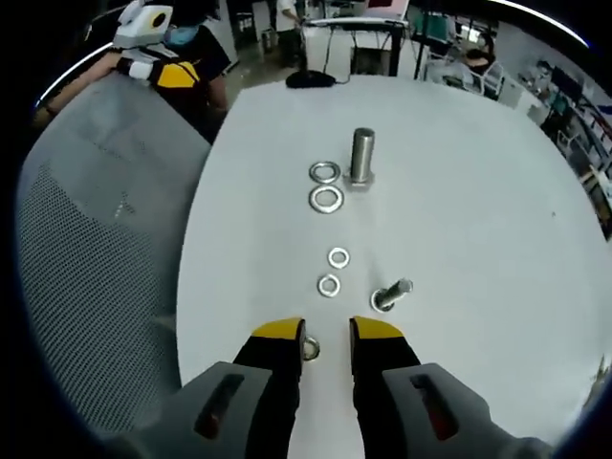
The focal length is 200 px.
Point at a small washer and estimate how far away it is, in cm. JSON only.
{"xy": [330, 294], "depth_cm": 15.8}
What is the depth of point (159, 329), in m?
0.143
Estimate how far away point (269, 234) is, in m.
0.189
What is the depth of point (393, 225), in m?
0.187
